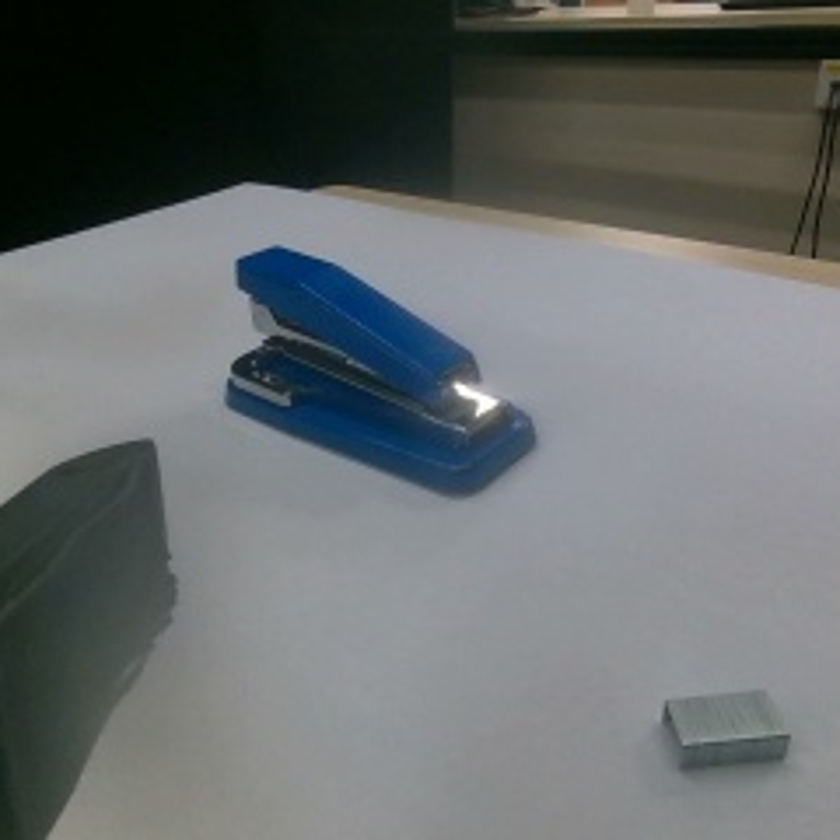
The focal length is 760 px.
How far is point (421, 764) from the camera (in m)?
0.17
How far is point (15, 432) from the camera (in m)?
0.32
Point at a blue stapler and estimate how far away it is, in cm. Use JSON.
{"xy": [355, 376], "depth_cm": 29.0}
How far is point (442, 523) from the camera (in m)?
0.25
